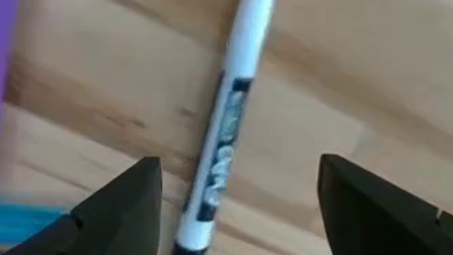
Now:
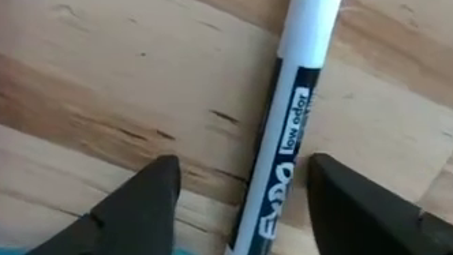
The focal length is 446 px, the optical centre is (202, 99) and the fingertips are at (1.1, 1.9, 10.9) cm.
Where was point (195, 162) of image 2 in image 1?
[160, 146]
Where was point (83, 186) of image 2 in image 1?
[78, 156]
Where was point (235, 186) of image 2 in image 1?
[187, 164]
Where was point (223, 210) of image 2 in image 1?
[180, 183]
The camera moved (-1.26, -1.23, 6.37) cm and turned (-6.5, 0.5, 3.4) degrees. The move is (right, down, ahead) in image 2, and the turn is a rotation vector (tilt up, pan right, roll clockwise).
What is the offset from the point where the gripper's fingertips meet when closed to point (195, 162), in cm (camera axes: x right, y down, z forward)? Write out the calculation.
In image 1: (160, 146)
Lens distortion: small
Corrected for the turn = (160, 146) rotated by (6.5, -0.5, -3.4) degrees = (158, 98)
Parallax in y = 98 - 162 = -64 px
Pixels from centre = 98 - 99 = -1 px
Depth = (focal length * move down - pixels from centre * move ahead) / parallax = (446 * (-1.23) - (-1) * 6.37) / (-64) = (-548.58 - (-6.37)) / (-64) = -542.21 / (-64) = 8.5 cm
Right of the camera = (x - centre x) * depth / focal length = (195 - 202) * 8.5 / 446 = -0.1 cm
Down from the camera = (y - centre y) * depth / focal length = (162 - 99) * 8.5 / 446 = 1.2 cm
From the fingertips = (right, down, depth) - fingertips = (-0.1, 1.2, 8.5) - (1.1, 1.9, 10.9) = (-1.2, -0.7, -2.4) cm
Would the fingertips close on that exact spot? maybe
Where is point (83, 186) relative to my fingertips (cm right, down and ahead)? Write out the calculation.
In image 1: (78, 156)
Lens distortion: small
Corrected for the turn = (78, 156) rotated by (6.5, -0.5, -3.4) degrees = (77, 113)
Parallax in y = 113 - 186 = -73 px
Pixels from centre = 113 - 99 = 14 px
Depth = (focal length * move down - pixels from centre * move ahead) / parallax = (446 * (-1.23) - 14 * 6.37) / (-73) = (-548.58 - 89.18) / (-73) = -637.76 / (-73) = 8.7 cm
Right of the camera = (x - centre x) * depth / focal length = (83 - 202) * 8.7 / 446 = -2.3 cm
Down from the camera = (y - centre y) * depth / focal length = (186 - 99) * 8.7 / 446 = 1.7 cm
From the fingertips = (right, down, depth) - fingertips = (-2.3, 1.7, 8.7) - (1.1, 1.9, 10.9) = (-3.4, -0.2, -2.2) cm
Would the fingertips close on that exact spot? maybe
